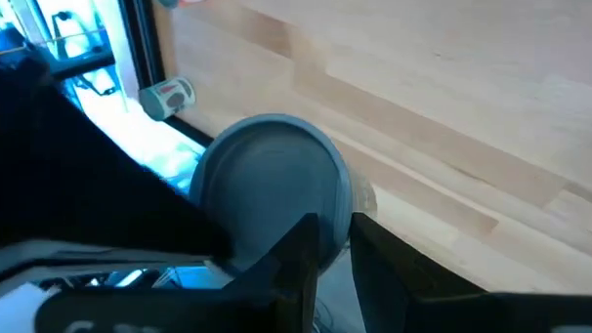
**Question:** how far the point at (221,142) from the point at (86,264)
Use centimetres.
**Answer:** 6.2

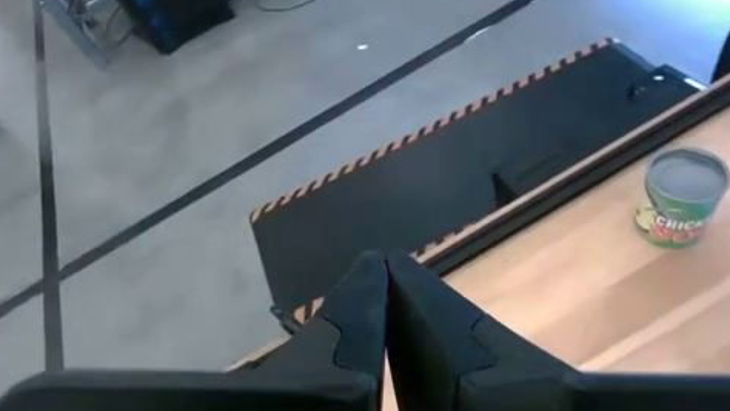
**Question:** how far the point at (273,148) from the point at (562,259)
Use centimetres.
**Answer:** 162.1

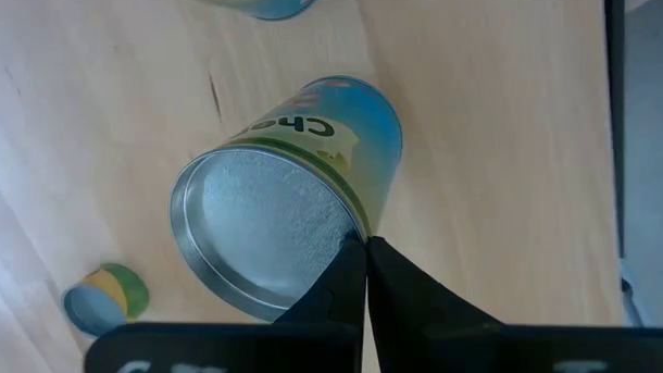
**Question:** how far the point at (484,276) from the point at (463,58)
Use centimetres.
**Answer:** 13.6

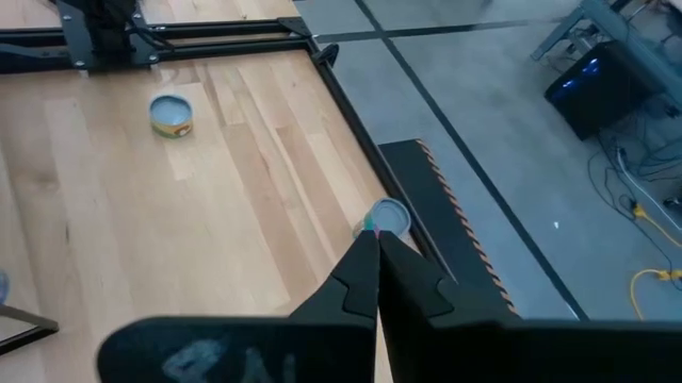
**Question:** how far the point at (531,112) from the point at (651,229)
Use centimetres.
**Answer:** 110.4

